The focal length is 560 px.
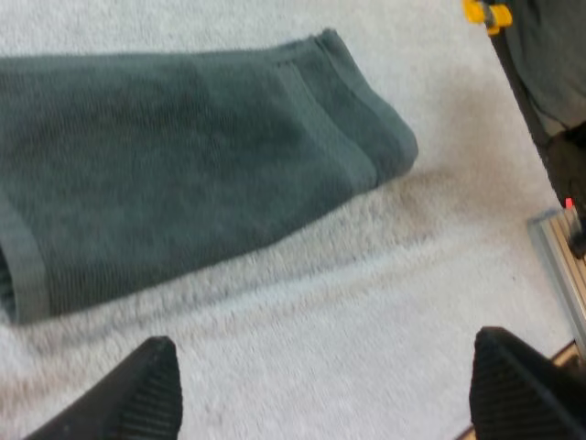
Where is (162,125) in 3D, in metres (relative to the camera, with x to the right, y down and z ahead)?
(-0.085, -0.063, 0.334)

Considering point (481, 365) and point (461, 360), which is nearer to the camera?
point (481, 365)

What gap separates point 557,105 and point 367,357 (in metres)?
1.011

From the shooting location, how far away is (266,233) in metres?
0.357

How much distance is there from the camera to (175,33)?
0.362m

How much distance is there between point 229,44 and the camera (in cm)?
38.8

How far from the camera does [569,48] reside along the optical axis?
1123 mm

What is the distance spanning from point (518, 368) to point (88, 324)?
23.7 centimetres

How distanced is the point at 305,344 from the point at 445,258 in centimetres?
17.2

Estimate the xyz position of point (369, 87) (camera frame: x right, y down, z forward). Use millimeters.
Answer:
(50, -110, 430)

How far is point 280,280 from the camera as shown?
355 millimetres

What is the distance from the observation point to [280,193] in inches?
14.52

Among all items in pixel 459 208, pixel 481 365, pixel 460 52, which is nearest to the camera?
pixel 481 365

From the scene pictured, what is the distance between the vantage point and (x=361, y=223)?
41.7cm

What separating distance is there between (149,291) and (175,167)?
7.7 cm

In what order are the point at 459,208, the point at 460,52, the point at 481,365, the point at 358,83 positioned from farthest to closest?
the point at 460,52 → the point at 459,208 → the point at 358,83 → the point at 481,365

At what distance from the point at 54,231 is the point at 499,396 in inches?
9.68

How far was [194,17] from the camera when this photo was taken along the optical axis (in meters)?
0.376

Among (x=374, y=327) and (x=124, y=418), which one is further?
(x=374, y=327)

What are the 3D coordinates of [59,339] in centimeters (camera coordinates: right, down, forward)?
(-11.6, 5.2, 26.6)

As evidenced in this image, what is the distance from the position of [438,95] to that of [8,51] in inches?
14.71

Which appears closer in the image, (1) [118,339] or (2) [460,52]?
(1) [118,339]

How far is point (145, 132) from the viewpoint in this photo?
32.6cm
